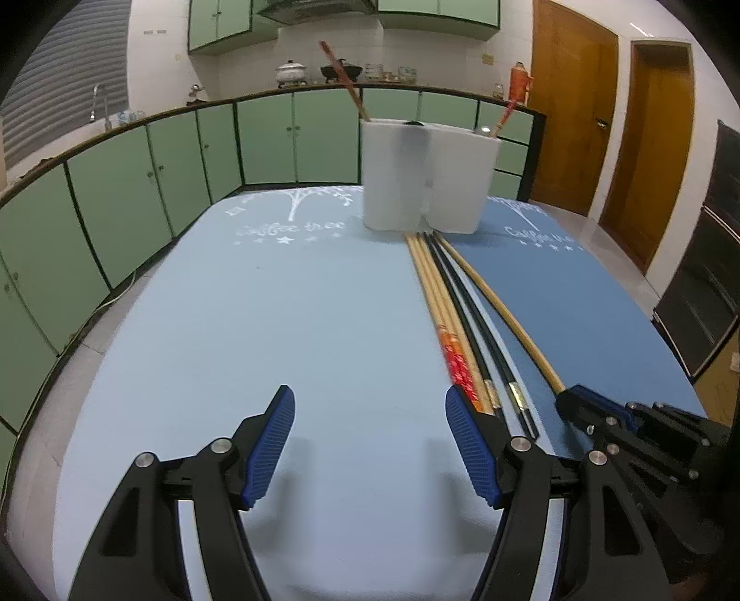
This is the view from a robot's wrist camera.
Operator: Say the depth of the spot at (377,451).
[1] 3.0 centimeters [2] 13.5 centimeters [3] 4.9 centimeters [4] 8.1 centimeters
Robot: 2
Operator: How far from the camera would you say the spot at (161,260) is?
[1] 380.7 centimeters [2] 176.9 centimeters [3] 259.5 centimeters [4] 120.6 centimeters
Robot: 4
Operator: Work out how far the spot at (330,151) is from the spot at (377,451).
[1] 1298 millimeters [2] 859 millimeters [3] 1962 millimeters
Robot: 3
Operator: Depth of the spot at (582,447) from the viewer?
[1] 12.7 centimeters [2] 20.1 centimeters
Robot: 1
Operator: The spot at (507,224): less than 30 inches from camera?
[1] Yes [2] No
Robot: 1
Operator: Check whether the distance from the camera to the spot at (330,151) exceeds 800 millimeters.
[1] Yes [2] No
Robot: 1
